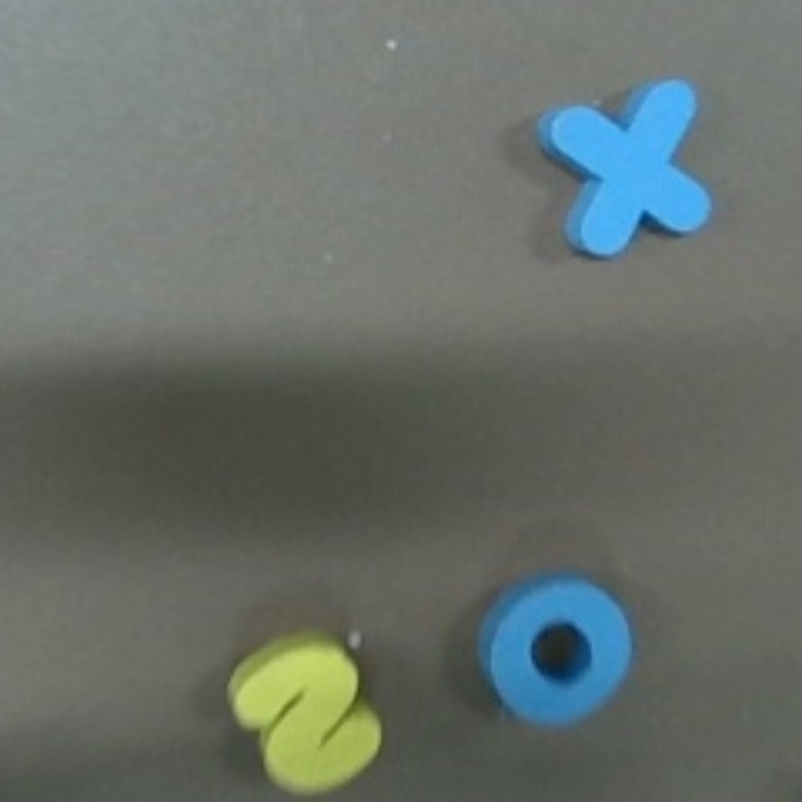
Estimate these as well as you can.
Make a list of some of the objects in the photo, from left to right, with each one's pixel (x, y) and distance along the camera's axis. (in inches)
blue letter o: [563, 693]; 8.7 in
blue letter x: [629, 168]; 8.2 in

